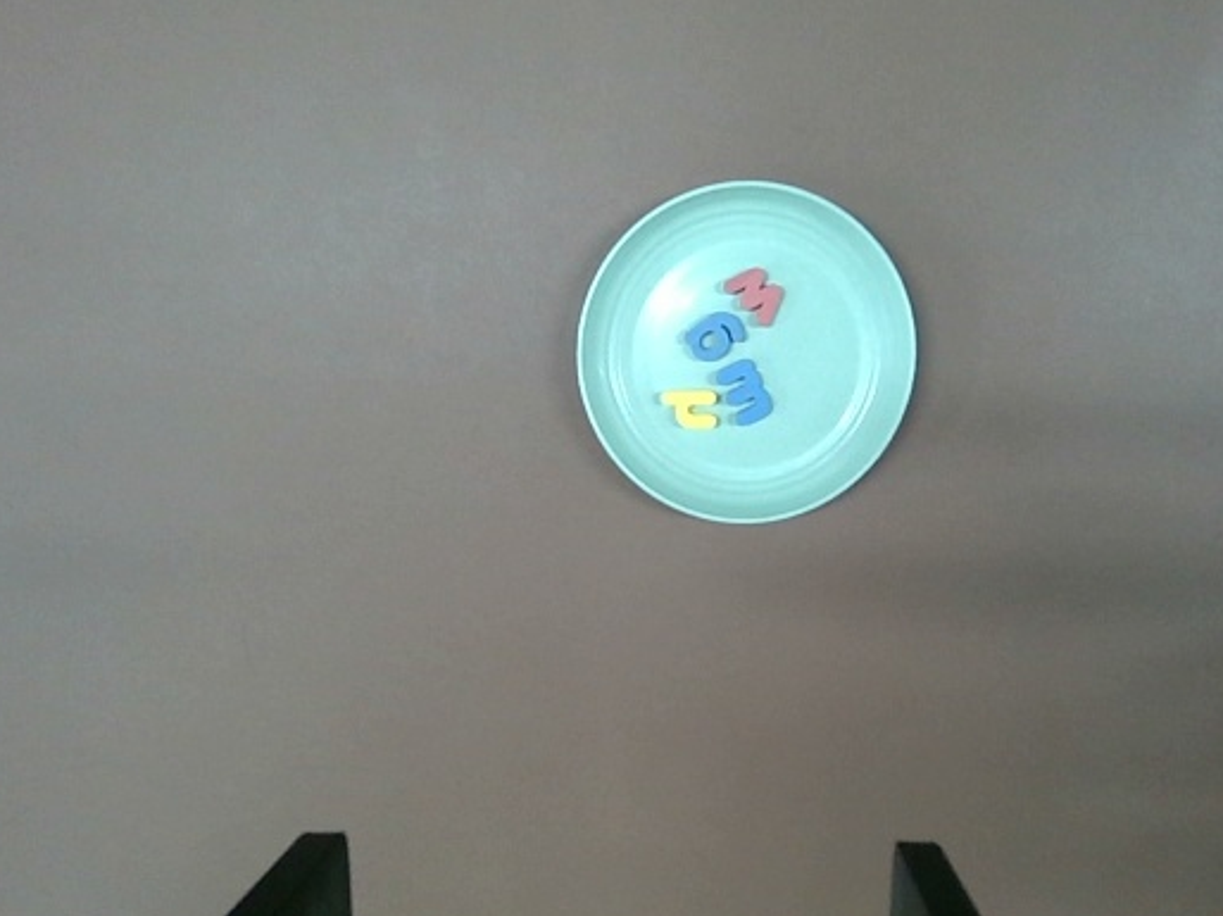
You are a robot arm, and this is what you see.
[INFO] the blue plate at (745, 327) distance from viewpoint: 56 centimeters
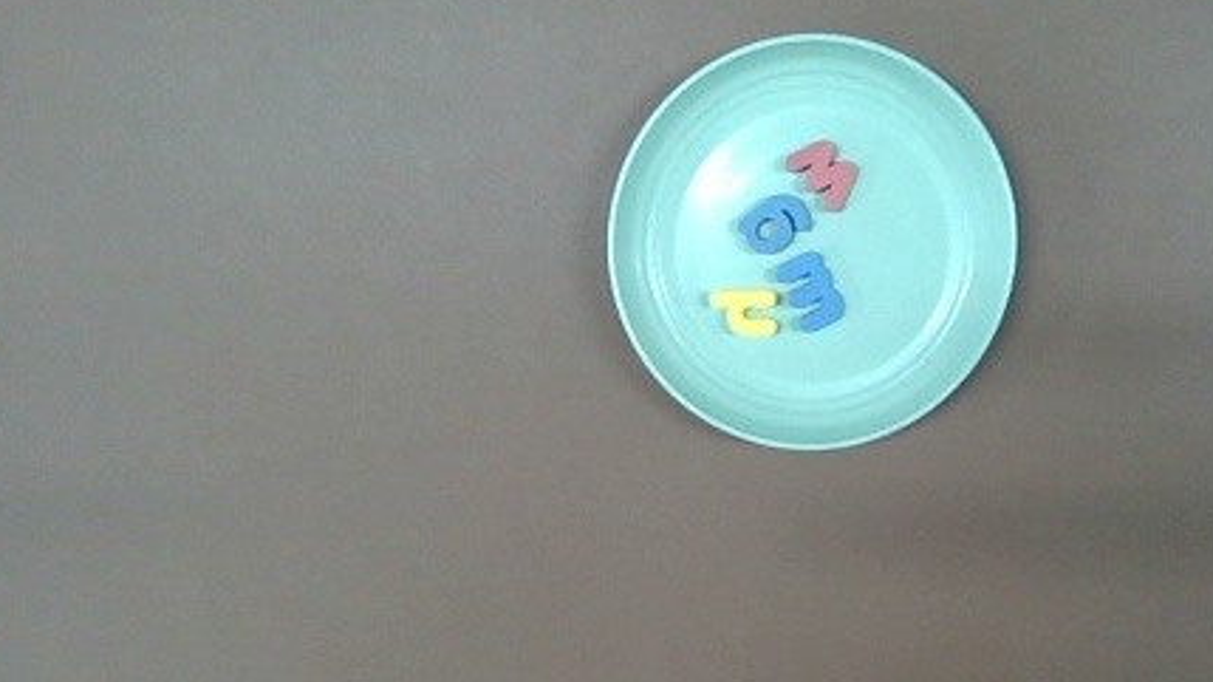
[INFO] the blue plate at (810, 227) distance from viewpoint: 55 centimeters
